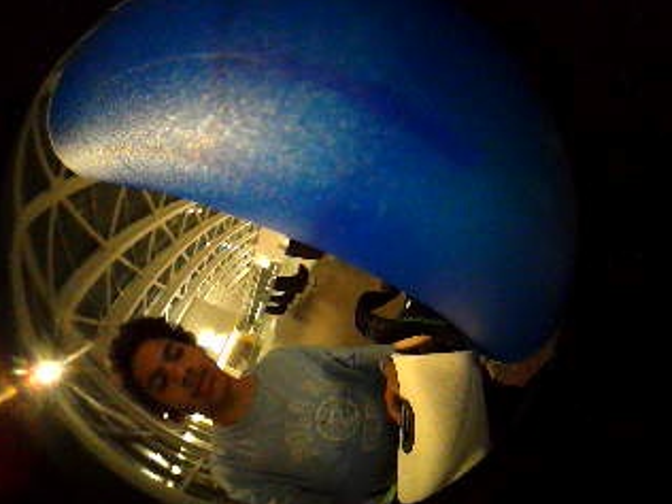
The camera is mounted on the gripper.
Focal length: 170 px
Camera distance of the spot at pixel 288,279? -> About 13.7 ft.
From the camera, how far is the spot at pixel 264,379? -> Looks like 1.0 ft.
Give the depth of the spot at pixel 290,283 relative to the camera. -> Estimated at 13.6 ft.
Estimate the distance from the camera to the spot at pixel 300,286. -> About 14.2 ft.
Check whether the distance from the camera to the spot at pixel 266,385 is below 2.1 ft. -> Yes
